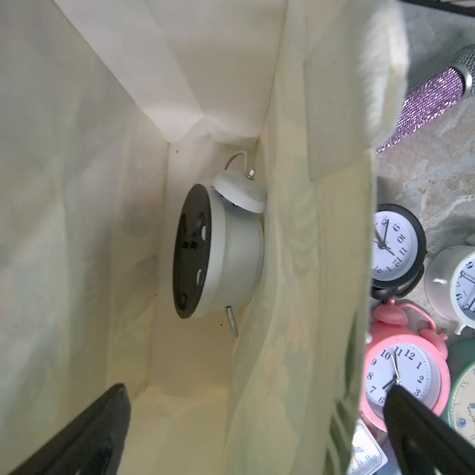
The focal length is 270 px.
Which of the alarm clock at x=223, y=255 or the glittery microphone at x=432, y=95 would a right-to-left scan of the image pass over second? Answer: the alarm clock
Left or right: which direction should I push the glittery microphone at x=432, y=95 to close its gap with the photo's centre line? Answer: left
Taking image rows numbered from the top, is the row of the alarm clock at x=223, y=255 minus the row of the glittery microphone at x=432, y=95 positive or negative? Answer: positive
